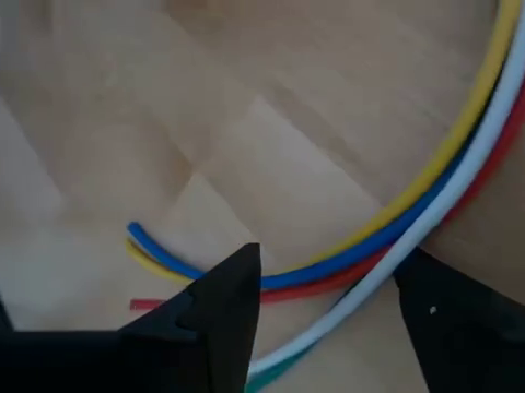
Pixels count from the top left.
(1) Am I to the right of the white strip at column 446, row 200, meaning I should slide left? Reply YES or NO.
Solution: NO
